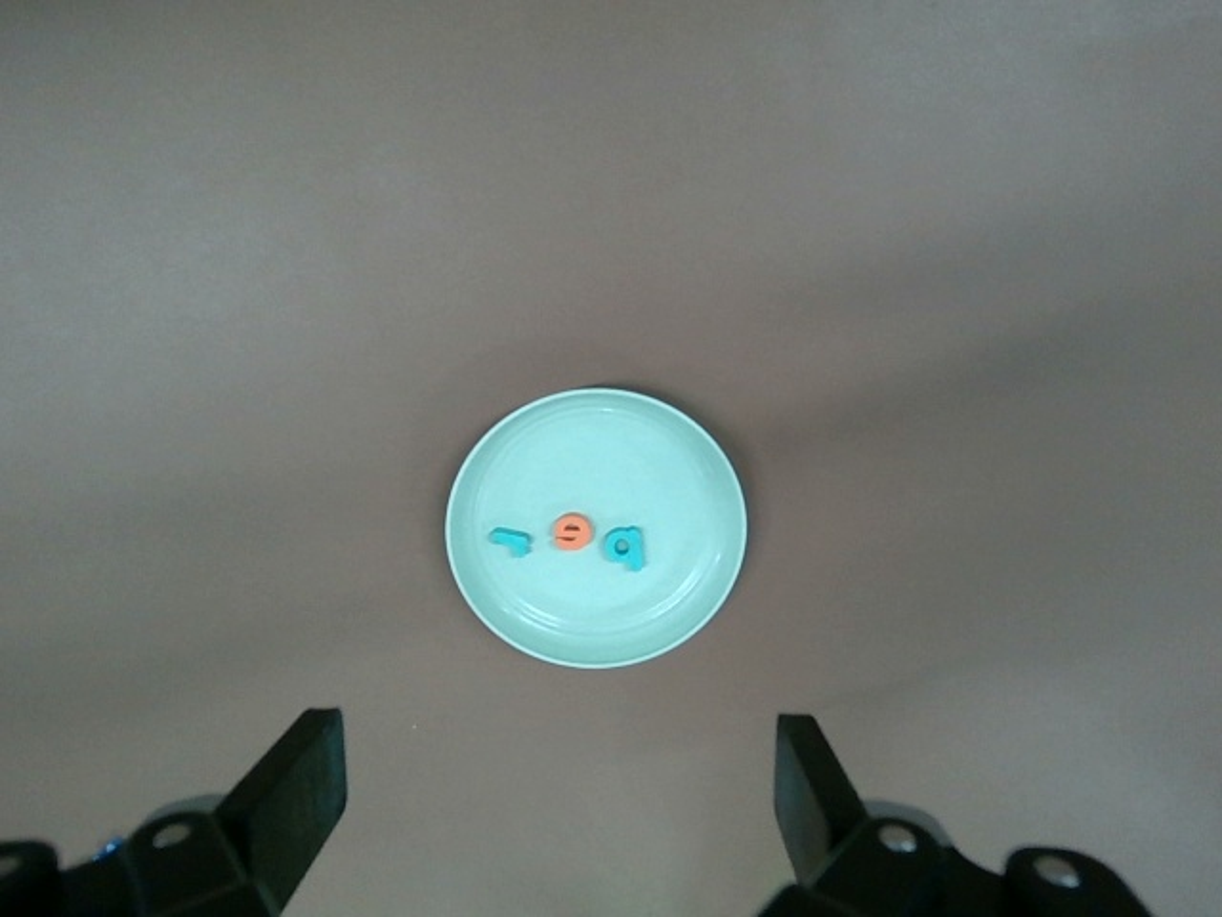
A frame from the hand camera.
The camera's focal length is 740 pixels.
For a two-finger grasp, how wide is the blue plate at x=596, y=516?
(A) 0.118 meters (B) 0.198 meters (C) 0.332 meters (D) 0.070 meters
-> (B) 0.198 meters
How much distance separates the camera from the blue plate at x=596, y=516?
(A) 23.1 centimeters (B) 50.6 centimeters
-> (B) 50.6 centimeters
